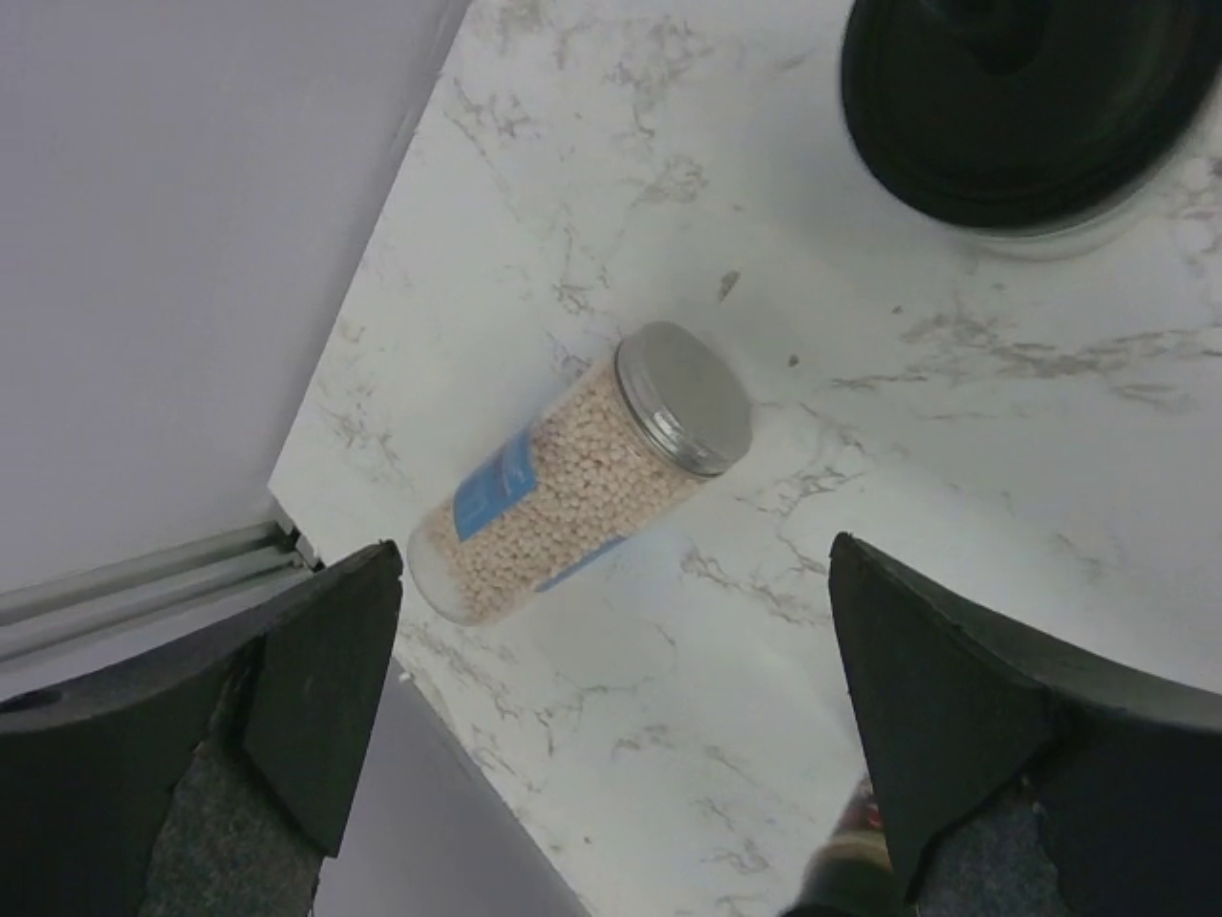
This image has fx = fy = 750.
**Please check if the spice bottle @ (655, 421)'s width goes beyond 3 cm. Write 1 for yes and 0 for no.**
1

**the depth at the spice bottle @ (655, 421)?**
Roughly 24.4 cm.

